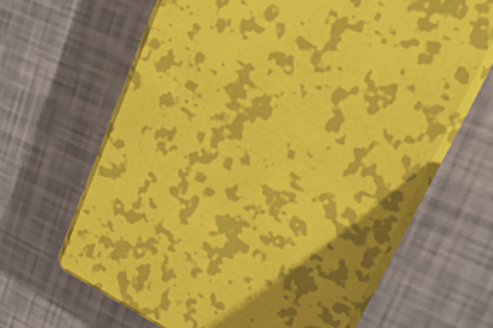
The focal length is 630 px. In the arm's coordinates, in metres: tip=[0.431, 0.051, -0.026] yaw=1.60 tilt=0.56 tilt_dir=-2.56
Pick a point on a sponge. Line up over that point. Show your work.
Sponge: pixel (288, 114)
Spot straight below the gripper: (242, 137)
Error right in the image ~ 0.009 m
Error up in the image ~ 0.005 m
Image right, in the arm's axes = (cos(yaw), sin(yaw)) = (cos(1.60), sin(1.60)) = (-0.029, 1.000)
Image up, in the arm's axes = (-sin(yaw), cos(yaw)) = (-1.000, -0.029)
Move = error right * image right + error up * image up = 0.009 * (-0.029, 1.000) + 0.005 * (-1.000, -0.029) = (-0.005, 0.009) m
Goal = tip + move = (0.431, 0.051) + (-0.005, 0.009) = (0.426, 0.060) m
Distance to move = sqrt((-0.005)**2 + 0.009**2) = 0.010 m
Already lined up (within 0.02 m)? 0.010 < 0.02, so yes
